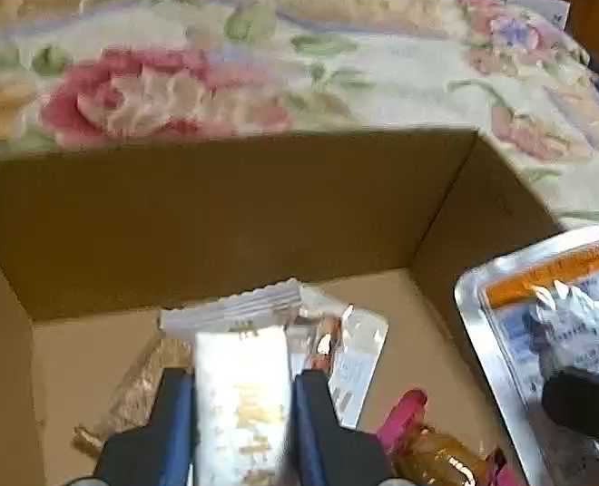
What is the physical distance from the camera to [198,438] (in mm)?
107

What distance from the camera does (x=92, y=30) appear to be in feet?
2.14

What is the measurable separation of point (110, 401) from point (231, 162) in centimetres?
14.9

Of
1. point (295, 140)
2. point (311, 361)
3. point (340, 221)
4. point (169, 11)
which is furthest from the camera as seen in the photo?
point (169, 11)

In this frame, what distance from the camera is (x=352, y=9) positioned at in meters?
0.81

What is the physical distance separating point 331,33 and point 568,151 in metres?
0.37

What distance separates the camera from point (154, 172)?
0.27 meters

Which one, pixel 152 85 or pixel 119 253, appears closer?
pixel 119 253

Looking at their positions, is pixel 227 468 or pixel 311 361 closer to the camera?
pixel 227 468

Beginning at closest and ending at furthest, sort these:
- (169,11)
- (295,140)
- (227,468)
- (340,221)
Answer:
1. (227,468)
2. (295,140)
3. (340,221)
4. (169,11)

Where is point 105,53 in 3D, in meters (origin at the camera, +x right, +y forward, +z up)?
(-0.233, 0.626, 0.233)

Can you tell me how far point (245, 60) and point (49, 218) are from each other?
464 millimetres

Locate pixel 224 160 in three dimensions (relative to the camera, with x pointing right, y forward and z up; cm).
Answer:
(-3.9, 28.6, 4.3)

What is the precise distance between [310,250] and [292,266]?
0.62 inches

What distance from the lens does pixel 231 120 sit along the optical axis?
0.58m

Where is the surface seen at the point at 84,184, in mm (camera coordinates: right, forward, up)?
(-106, 262, 29)

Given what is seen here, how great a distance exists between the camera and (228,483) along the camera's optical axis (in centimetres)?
10.4

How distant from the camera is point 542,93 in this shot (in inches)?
30.69

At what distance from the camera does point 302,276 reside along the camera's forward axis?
14.67 inches

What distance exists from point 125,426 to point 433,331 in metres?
0.21

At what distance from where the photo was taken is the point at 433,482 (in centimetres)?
26.6

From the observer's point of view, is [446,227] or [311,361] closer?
[311,361]

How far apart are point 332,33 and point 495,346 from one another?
0.68m
